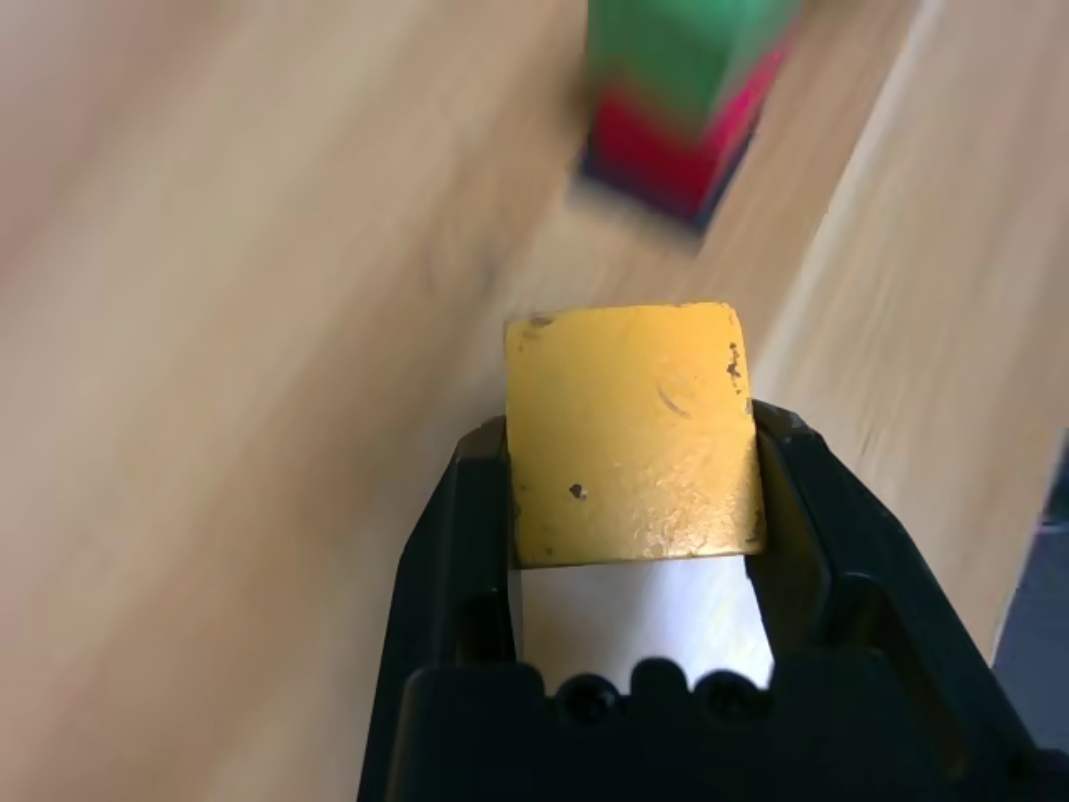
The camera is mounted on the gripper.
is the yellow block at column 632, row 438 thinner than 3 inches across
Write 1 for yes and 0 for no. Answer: 1
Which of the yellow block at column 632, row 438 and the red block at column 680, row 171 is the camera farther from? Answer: The red block sits farther back.
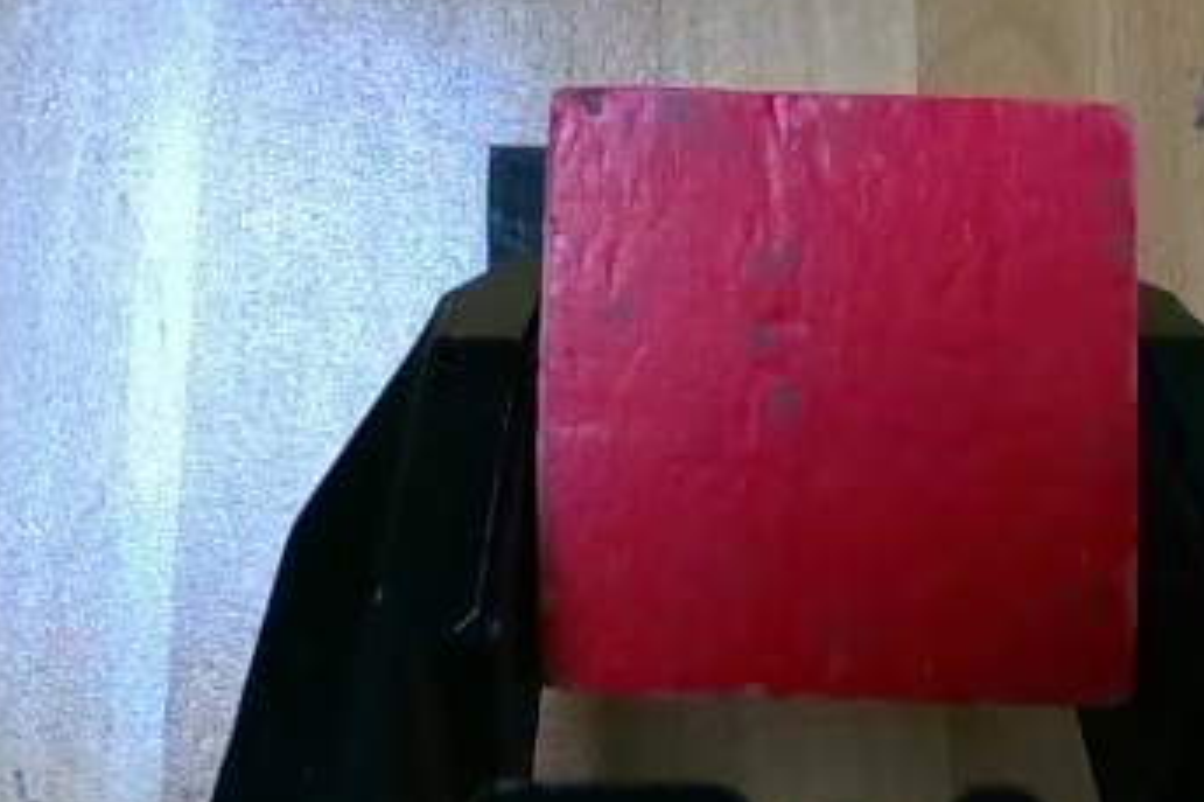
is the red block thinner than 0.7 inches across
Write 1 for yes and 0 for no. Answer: 0
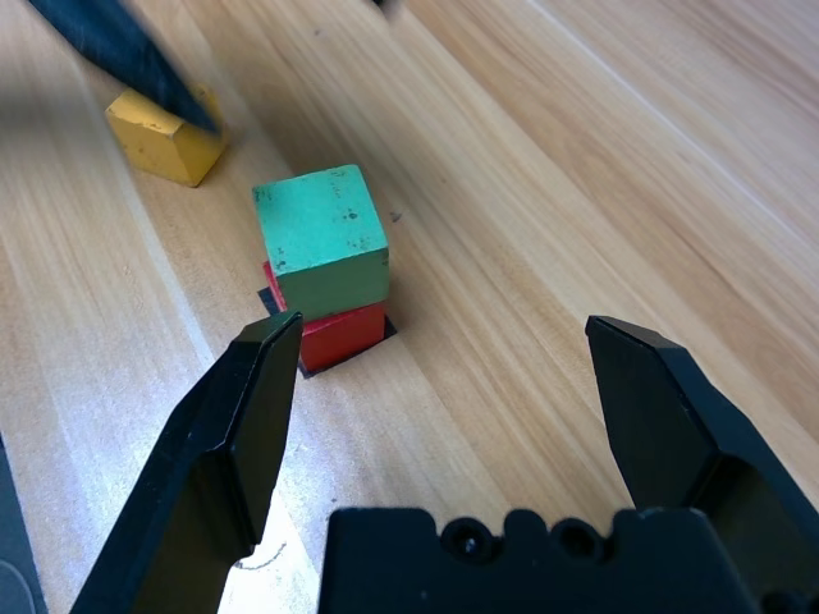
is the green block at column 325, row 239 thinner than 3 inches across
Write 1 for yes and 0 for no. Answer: 1
